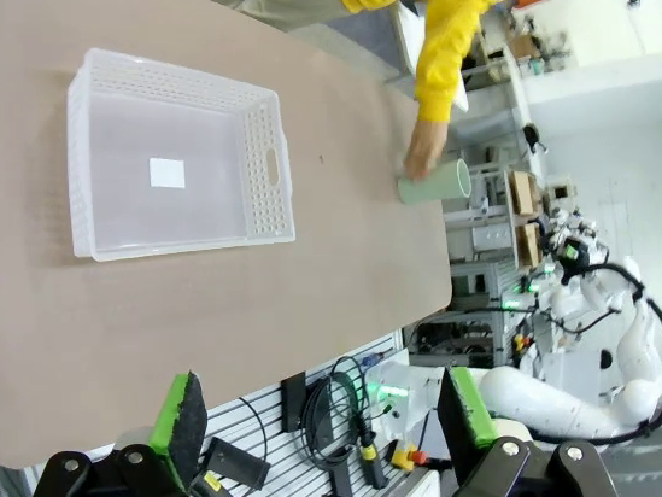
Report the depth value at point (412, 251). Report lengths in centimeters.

That's 103.8 centimeters.

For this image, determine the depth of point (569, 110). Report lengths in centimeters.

It's about 343.1 centimeters away.

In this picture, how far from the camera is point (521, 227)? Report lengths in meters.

Depth: 2.225 meters.

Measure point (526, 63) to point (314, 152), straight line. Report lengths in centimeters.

My estimate is 362.6 centimeters.

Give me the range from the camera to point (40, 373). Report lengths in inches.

Maybe 14.0 inches.

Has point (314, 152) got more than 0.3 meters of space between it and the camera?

yes

